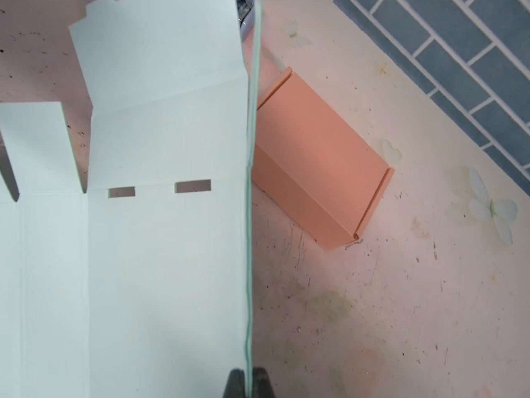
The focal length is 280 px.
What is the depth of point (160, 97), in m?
0.14
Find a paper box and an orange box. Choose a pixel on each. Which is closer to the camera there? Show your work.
Paper box: at (42, 323), depth ≈ 16.1 cm
Orange box: at (319, 170), depth ≈ 27.2 cm
Comparison: 16.1 < 27.2
Closer to the camera: paper box
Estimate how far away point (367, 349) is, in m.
0.28
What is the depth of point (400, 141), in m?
0.39
